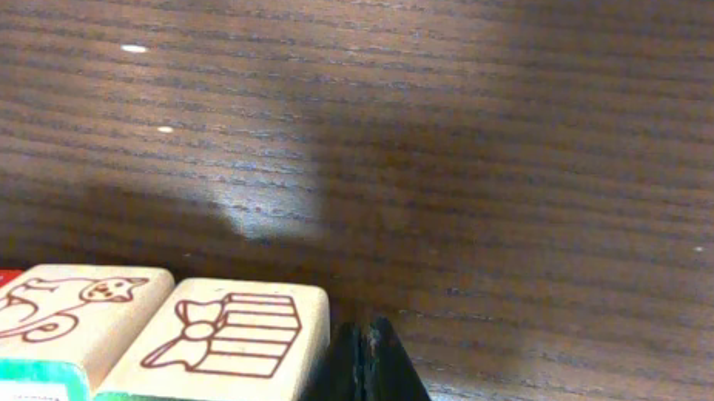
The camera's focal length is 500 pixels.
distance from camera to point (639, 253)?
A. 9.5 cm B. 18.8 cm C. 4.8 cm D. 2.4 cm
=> A
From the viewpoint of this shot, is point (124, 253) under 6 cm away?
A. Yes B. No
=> B
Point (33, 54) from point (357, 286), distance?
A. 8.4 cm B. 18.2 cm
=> A
